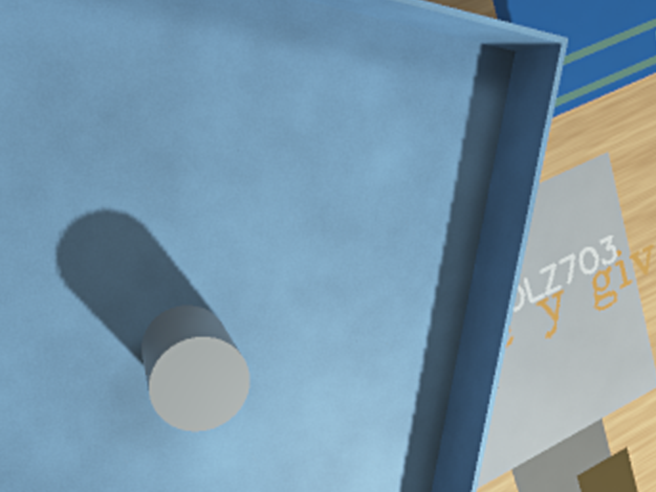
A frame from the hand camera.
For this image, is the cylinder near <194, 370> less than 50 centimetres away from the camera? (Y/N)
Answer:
Y.
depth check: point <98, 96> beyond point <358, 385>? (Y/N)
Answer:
N.
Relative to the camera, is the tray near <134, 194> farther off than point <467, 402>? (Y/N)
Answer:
N.
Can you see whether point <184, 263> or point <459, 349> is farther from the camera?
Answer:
Point <459, 349>, I'd say.
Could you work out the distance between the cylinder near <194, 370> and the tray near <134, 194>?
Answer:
7.4 centimetres
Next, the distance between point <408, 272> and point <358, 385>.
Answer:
Roughly 5.6 centimetres in a straight line.
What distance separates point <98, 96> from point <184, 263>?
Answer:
roughly 6.9 centimetres
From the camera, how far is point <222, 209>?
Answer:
I'd say 27.9 centimetres.
